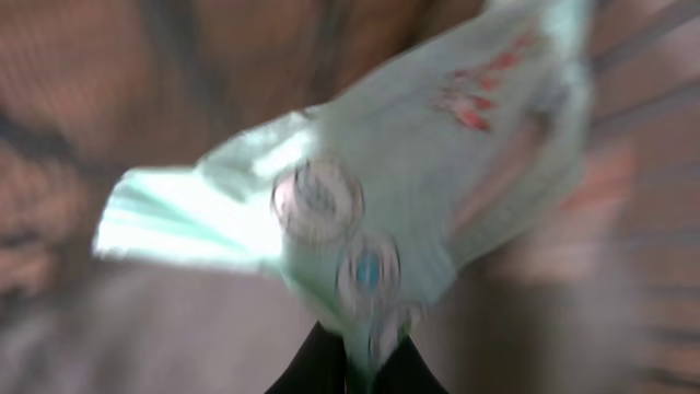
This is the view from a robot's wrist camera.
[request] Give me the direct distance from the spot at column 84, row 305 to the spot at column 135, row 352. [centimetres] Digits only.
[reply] 3.6
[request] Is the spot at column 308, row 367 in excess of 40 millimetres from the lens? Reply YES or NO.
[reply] YES
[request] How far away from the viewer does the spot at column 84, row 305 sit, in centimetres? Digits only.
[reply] 18.6
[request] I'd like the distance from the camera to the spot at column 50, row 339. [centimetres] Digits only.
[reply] 18.0
